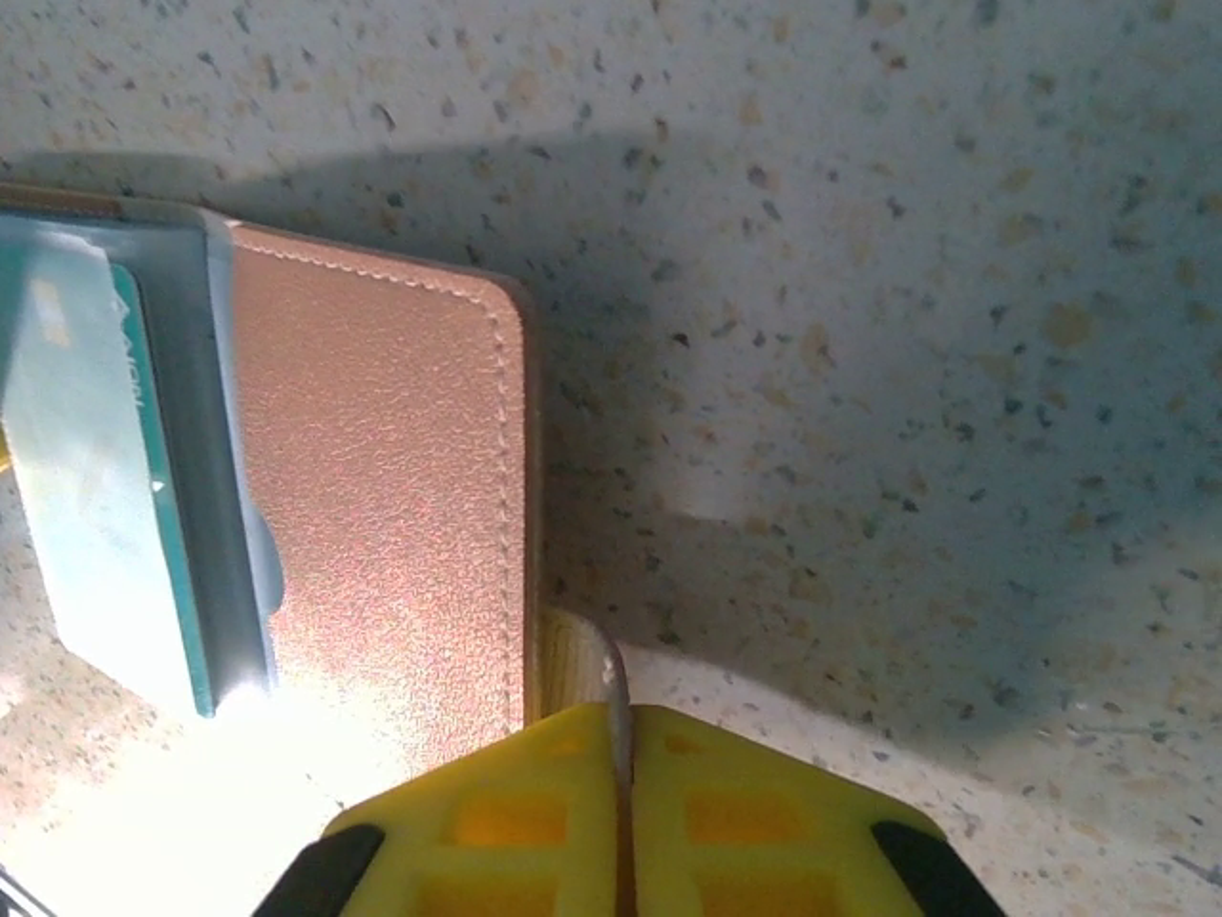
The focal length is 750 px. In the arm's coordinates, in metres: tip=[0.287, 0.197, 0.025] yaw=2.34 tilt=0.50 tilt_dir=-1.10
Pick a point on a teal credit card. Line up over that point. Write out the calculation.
Teal credit card: pixel (79, 411)
Where the gripper would land: (678, 674)
Error right in the image ≈ -0.109 m
Error up in the image ≈ 0.031 m
Image right, in the arm's axes = (cos(yaw), sin(yaw)) = (cos(2.34), sin(2.34)) = (-0.696, 0.718)
Image up, in the arm's axes = (-sin(yaw), cos(yaw)) = (-0.718, -0.696)
Move = error right × image right + error up × image up = -0.109 × (-0.696, 0.718) + 0.031 × (-0.718, -0.696) = (0.054, -0.100) m
Goal = tip + move = (0.287, 0.197) + (0.054, -0.100) = (0.341, 0.097) m
Distance to move = √(0.054² + (-0.100)²) = 0.114 m
Lined up before the move (within 0.02 m)? 0.114 ≥ 0.02, so no
